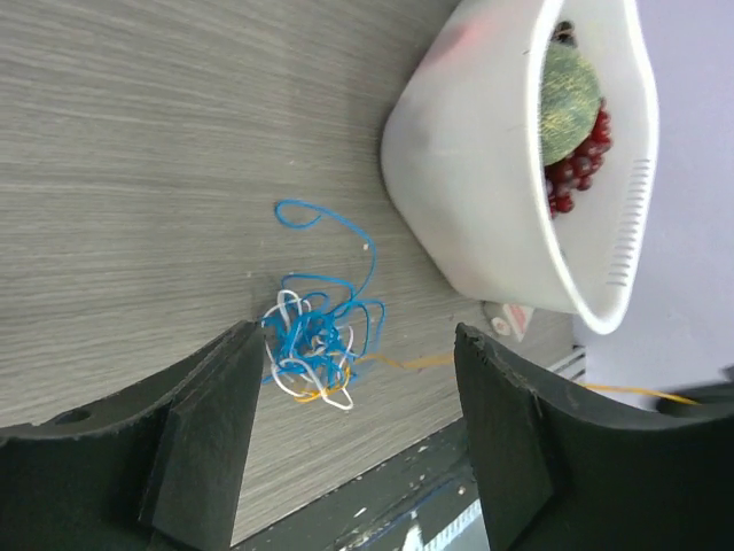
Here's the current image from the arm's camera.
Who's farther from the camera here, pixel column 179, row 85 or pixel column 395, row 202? Pixel column 395, row 202 lies farther out.
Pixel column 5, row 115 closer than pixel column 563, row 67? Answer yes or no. Yes
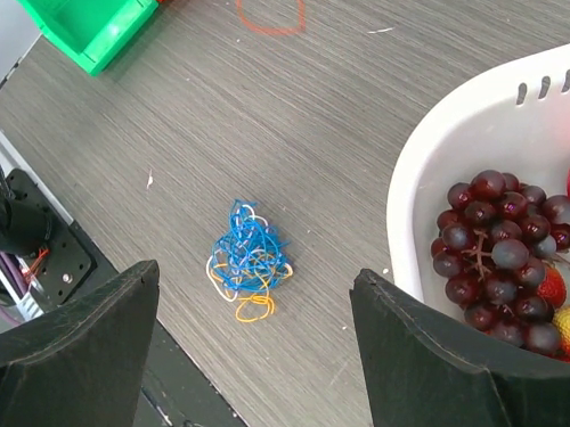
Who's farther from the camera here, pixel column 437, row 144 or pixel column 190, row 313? Pixel column 190, row 313 lies farther out.
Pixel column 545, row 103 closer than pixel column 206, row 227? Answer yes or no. Yes
